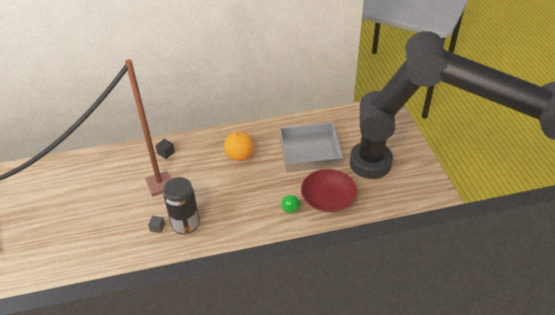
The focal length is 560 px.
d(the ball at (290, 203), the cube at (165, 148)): 33.6 cm
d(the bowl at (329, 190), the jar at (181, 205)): 33.3 cm
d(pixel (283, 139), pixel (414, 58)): 42.1 cm
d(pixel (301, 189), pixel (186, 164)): 28.7 cm
